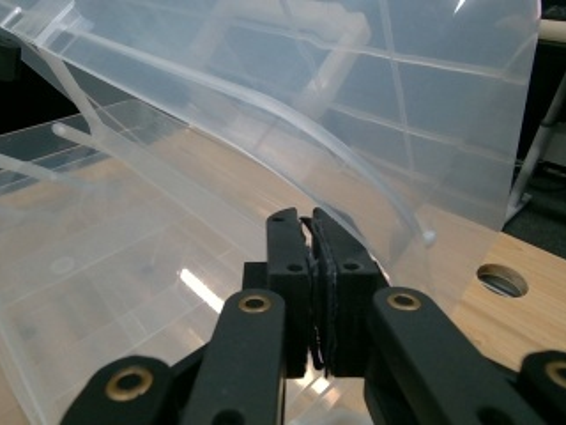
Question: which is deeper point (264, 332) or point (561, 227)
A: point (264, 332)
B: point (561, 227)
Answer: B

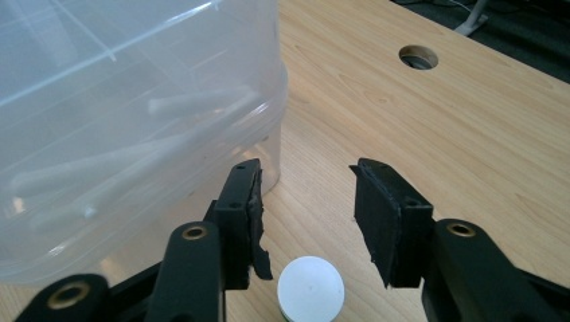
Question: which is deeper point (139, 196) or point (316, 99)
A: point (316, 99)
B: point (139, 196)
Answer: A

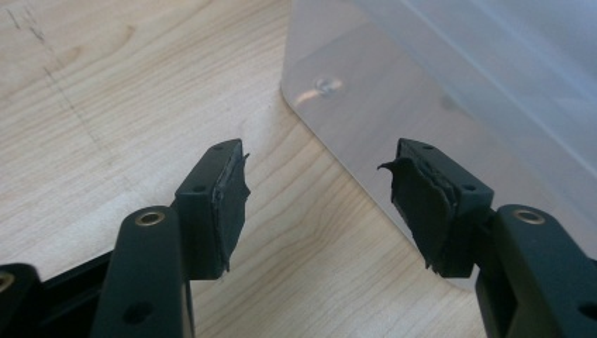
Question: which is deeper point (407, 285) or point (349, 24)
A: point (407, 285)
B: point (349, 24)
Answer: A

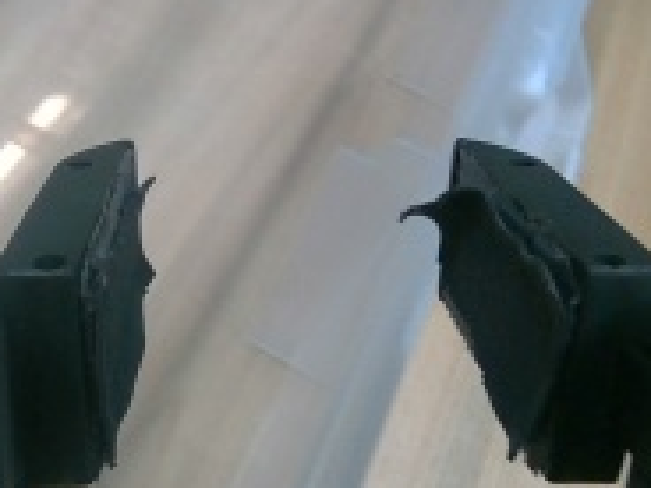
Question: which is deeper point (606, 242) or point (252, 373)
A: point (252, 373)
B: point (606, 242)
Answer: A

